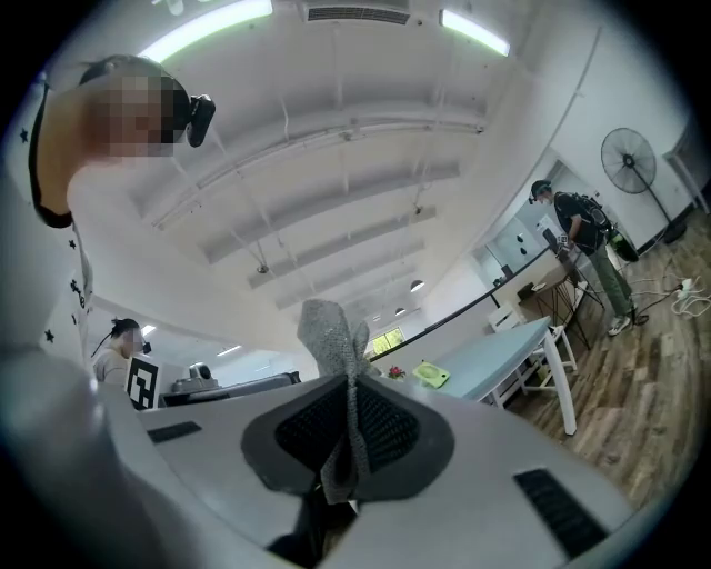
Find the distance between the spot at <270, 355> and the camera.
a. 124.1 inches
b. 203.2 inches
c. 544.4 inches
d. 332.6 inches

b

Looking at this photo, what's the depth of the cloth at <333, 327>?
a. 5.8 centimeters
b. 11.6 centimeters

b

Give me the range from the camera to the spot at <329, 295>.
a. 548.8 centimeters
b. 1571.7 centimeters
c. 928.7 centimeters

a

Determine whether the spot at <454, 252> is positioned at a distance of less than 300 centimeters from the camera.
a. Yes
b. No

b

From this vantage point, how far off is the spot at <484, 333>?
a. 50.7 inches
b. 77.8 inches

a

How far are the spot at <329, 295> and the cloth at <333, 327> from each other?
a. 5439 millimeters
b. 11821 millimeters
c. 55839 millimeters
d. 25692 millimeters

a

